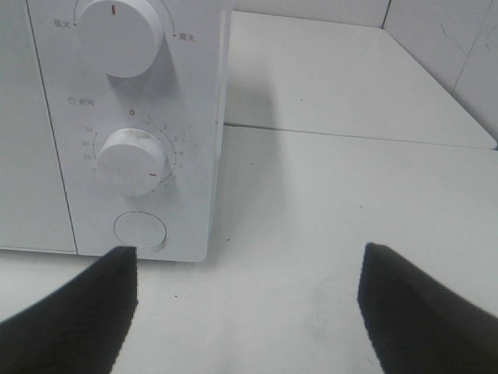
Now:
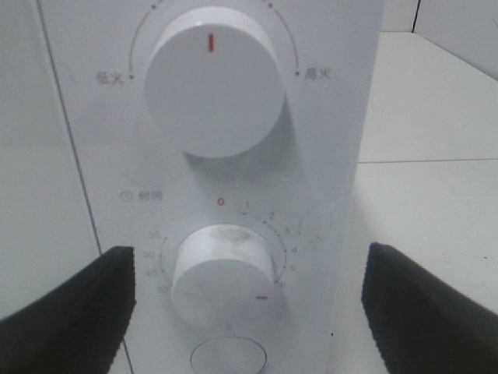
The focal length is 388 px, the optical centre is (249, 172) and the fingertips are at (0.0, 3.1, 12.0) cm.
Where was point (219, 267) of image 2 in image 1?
[125, 149]
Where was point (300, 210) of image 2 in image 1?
[183, 125]
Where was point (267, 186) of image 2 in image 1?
[161, 106]
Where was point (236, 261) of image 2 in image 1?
[135, 147]
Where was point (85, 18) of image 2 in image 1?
out of view
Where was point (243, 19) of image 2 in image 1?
out of view
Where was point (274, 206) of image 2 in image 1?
[166, 120]
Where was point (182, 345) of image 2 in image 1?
[108, 215]
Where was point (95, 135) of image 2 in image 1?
[52, 58]
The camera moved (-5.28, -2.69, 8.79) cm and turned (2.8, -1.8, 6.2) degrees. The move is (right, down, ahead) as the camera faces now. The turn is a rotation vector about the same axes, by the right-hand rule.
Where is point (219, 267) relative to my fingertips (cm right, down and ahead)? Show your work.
In image 1: (125, 149)
Lens distortion: small
With the camera's turn undone = (125, 149) rotated by (-2.8, 1.8, -6.2) degrees = (138, 181)
Shift in y = 181 - 267 = -86 px
Pixels from centre = 181 - 172 = 9 px
Depth = (focal length * move down - pixels from centre * move ahead) / shift = (388 * (-2.69) - 9 * 8.79) / (-86) = (-1043.72 - 79.11) / (-86) = -1122.83 / (-86) = 13.1 cm
Right of the camera = (x - centre x) * depth / focal length = (219 - 249) * 13.1 / 388 = -1.0 cm
Down from the camera = (y - centre y) * depth / focal length = (267 - 172) * 13.1 / 388 = 3.2 cm
From the fingertips = (right, down, depth) - fingertips = (-1.0, 3.2, 13.1) - (0.0, 3.1, 12.0) = (-1.0, 0.1, 1.1) cm
Between the fingers? maybe
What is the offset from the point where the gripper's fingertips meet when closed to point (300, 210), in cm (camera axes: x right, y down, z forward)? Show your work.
In image 1: (183, 125)
Lens distortion: small
With the camera's turn undone = (183, 125) rotated by (-2.8, 1.8, -6.2) degrees = (192, 151)
Shift in x = 192 - 300 = -108 px
Pixels from centre = 192 - 249 = -57 px
Depth = (focal length * move right - pixels from centre * move ahead) / shift = (388 * (-5.28) - (-57) * 8.79) / (-108) = (-2048.64 - (-501.03)) / (-108) = -1547.61 / (-108) = 14.3 cm
Right of the camera = (x - centre x) * depth / focal length = (300 - 249) * 14.3 / 388 = 1.9 cm
Down from the camera = (y - centre y) * depth / focal length = (210 - 172) * 14.3 / 388 = 1.4 cm
From the fingertips = (right, down, depth) - fingertips = (1.9, 1.4, 14.3) - (0.0, 3.1, 12.0) = (1.9, -1.7, 2.3) cm
Between the fingers? no
